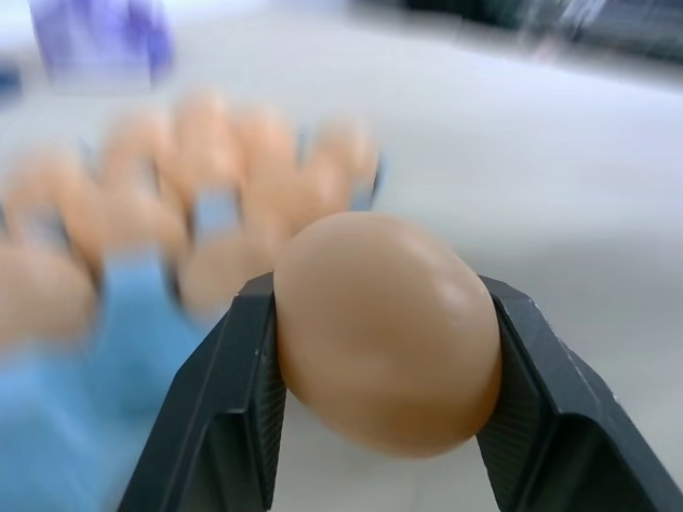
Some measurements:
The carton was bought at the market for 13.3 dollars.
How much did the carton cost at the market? 13.3 dollars
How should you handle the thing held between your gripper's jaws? Gently, without squeezing hard
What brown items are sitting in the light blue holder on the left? Eggs
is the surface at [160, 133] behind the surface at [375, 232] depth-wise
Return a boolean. True
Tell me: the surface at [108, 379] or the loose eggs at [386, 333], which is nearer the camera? The loose eggs at [386, 333]
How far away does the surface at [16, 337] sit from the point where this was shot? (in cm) 12.1 cm
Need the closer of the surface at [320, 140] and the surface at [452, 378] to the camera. The surface at [452, 378]
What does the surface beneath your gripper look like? A plain, pale whitish surface
